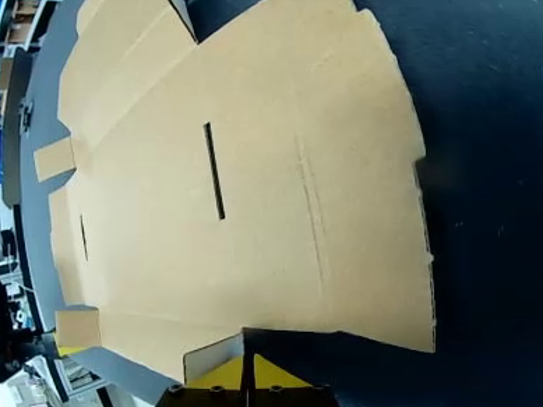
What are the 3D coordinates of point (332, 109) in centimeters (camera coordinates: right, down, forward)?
(1.9, -3.0, 8.9)

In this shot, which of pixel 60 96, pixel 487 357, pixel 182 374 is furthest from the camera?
pixel 60 96

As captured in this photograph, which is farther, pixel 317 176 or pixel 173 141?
pixel 173 141

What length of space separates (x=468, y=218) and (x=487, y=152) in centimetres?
2.0

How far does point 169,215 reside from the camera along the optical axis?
14.7cm

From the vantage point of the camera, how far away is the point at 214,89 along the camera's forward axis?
12.4 centimetres

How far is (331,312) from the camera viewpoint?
92 millimetres

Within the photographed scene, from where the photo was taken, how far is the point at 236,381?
0.076 meters

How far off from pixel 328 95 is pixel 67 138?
0.275m

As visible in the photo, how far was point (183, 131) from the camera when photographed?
0.138m

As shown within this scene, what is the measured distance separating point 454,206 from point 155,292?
15.8 centimetres

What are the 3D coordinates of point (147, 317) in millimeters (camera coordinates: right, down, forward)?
(-81, 72, 169)

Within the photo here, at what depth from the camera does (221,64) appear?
4.78 inches

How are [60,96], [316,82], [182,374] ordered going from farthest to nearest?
[60,96]
[182,374]
[316,82]

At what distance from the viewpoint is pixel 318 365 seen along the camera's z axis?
9.8 centimetres

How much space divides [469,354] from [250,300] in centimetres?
8.6

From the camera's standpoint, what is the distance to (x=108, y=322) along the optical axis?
0.696 ft

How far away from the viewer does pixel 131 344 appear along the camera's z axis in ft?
0.604

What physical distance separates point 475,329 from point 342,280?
4.6 centimetres

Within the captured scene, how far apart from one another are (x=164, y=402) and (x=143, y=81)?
173 millimetres

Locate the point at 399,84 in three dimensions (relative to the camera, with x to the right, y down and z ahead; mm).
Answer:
(35, -34, 72)

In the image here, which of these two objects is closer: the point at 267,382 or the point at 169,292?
the point at 267,382

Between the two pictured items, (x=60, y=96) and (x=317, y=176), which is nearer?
(x=317, y=176)
